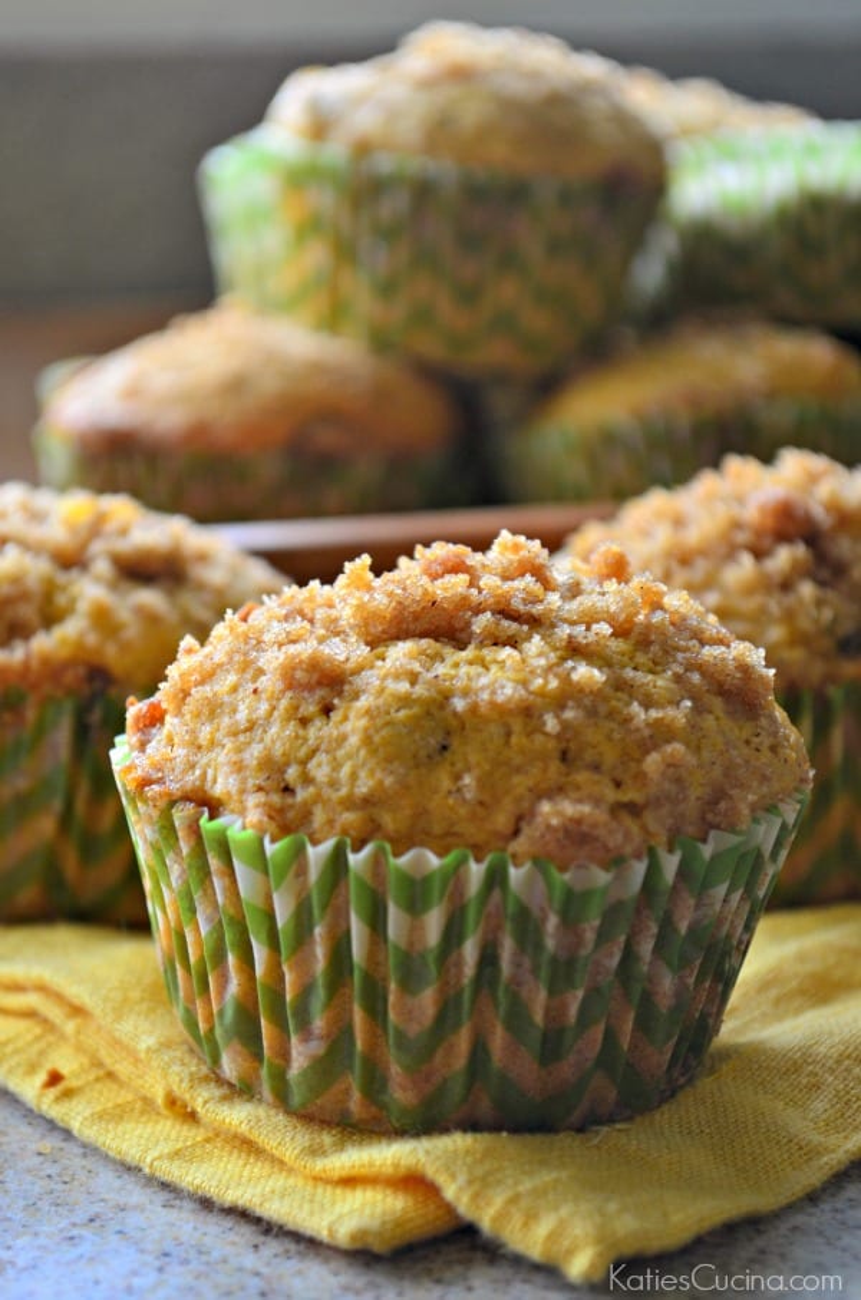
Teleop here, how wide is the muffin at (458, 837) so I can set the jaws?

That'd be about 6.9cm.

Distance from camera: which is greater, the stacked muffin at (250, 422) or the golden brown muffin top at (474, 710)?

The stacked muffin sits farther back.

Whats the length of the golden brown muffin top at (474, 710)

Looks like 6.9cm.

The golden brown muffin top at (474, 710) to the muffin in paper liner at (445, 967), how far?

It comes to 2.6cm.

Say the depth of the muffin in paper liner at (445, 967).

About 27.5cm.

